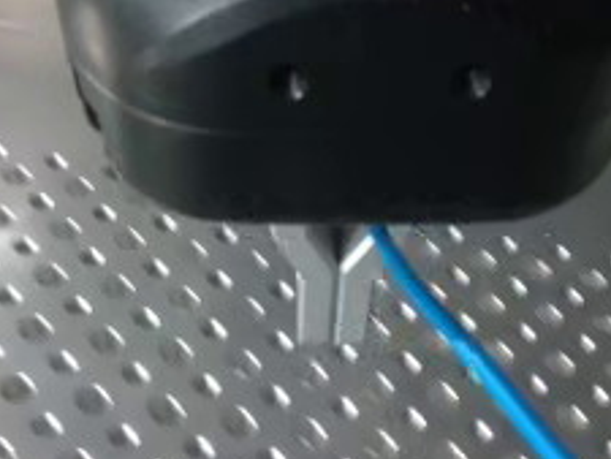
Given 50 centimetres, is the point at (530, 275) nearer the camera than that? True or false? -> True.
How far is the point at (139, 340) from me, looking through this camera? Use centimetres. -> 23.5 centimetres.
Work out how far the point at (183, 281) is from the camera's viewpoint. Use centimetres. -> 25.4 centimetres.
Tell me if the point at (145, 253) is beyond 10 centimetres from the camera. True or false? -> True.
Is the point at (397, 441) more distant from the camera than 40 centimetres? True or false? -> False.
the depth at the point at (555, 416)? Use centimetres. -> 24.8 centimetres.
What's the z-distance of the point at (109, 234) from the camera? Use centimetres. -> 26.1 centimetres.
